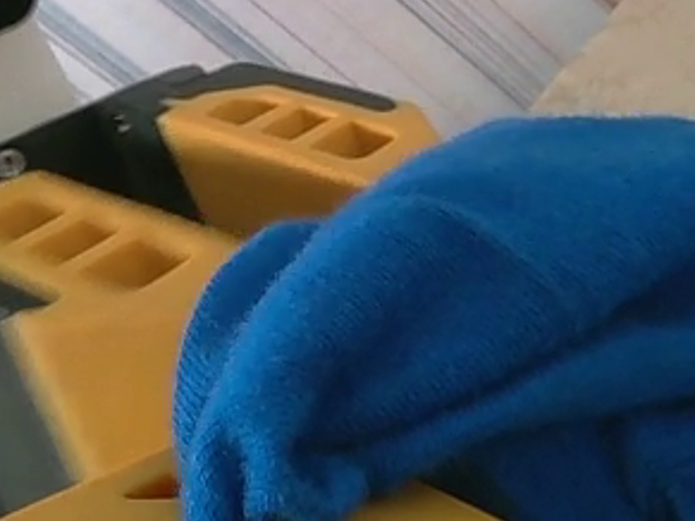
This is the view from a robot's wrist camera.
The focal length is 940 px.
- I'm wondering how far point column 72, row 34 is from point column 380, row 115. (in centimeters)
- Close to 59.5 cm.
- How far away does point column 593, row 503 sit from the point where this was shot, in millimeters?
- Around 90 mm.
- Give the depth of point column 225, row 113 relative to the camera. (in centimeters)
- The depth is 15.3 cm.
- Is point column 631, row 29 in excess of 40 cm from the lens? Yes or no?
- yes
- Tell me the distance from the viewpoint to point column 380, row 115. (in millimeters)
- I'd say 143 mm.
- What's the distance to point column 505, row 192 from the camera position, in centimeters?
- Looks like 8.1 cm.
